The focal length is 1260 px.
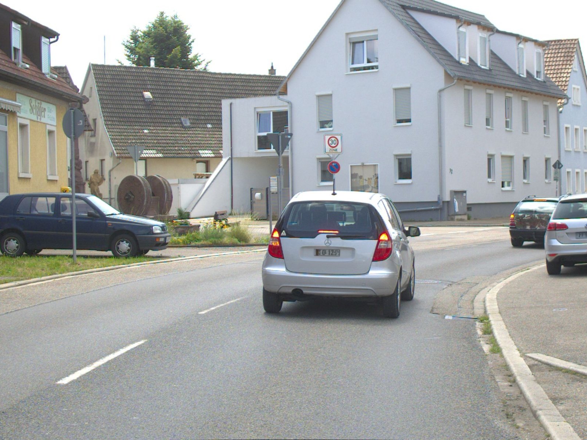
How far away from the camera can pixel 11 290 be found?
18720mm

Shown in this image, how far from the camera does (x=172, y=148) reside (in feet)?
254

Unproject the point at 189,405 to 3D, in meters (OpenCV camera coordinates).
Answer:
(-0.78, 1.37, 9.37)

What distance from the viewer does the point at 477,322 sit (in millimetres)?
15789

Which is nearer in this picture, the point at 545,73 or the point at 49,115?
the point at 49,115

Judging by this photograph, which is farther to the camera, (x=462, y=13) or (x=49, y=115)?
(x=462, y=13)

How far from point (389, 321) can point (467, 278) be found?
7.44 meters

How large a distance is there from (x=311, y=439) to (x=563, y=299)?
10553 mm

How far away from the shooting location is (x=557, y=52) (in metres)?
73.5

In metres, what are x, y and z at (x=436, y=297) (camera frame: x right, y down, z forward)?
(2.15, 1.16, 19.01)

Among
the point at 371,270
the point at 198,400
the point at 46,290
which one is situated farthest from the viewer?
the point at 46,290

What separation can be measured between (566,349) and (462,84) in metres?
45.3

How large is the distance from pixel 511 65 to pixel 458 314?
4824 cm

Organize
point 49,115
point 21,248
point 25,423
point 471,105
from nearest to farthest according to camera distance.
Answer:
point 25,423, point 21,248, point 49,115, point 471,105

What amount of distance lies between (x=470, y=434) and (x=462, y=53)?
167 ft

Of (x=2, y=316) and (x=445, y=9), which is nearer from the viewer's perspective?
(x=2, y=316)

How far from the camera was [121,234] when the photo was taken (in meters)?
27.3

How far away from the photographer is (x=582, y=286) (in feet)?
64.9

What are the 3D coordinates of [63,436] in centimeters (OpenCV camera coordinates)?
(-144, 134, 786)

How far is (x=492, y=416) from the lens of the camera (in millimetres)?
8968

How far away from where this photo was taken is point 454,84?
5607 centimetres

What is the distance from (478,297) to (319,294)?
4.66m

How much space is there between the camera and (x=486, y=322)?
15872mm
